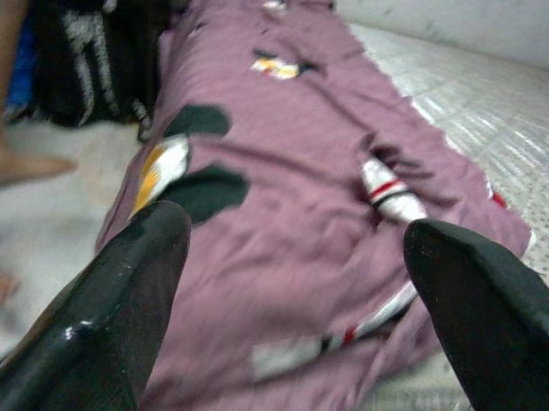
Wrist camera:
Distance, the spot at pixel (129,271) to the blanket near (292,214) in millimetres?
Answer: 228
Which is farther away in this picture, the blanket near (292,214) or the spot at pixel (190,387)?
Answer: blanket near (292,214)
what is distance of the spot at pixel (226,233) to the camera
Use millimetres.
Answer: 255
How do the spot at pixel (378,74) and the spot at pixel (129,271) compare, which is closer to the camera?
Answer: spot at pixel (129,271)
Let me check the distance from the spot at pixel (378,74) to the spot at pixel (243,178). Use millimetres.
Answer: 526
what depth is the spot at pixel (212,180) at
Use millimetres.
Answer: 332
Please tell me the depth of the spot at pixel (196,173) as seen from the camera. Use millimetres.
Answer: 339
